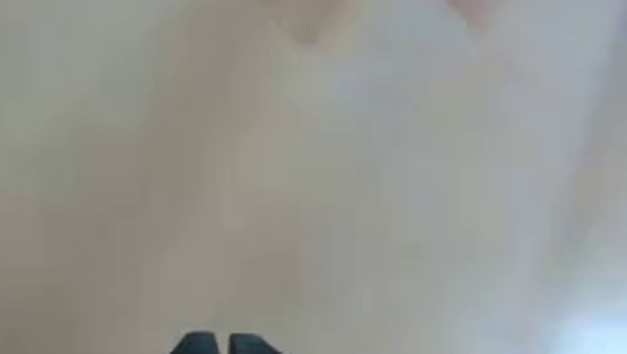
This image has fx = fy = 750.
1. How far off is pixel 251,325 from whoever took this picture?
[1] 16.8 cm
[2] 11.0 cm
1
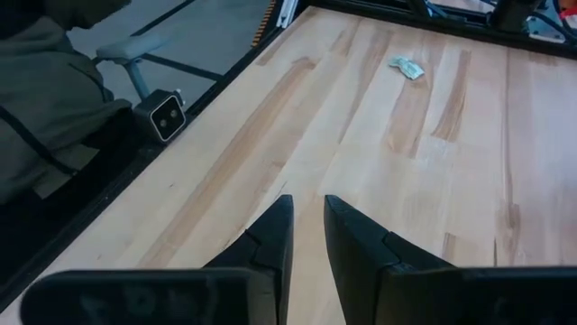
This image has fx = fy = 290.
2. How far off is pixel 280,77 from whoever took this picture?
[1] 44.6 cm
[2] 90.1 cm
1
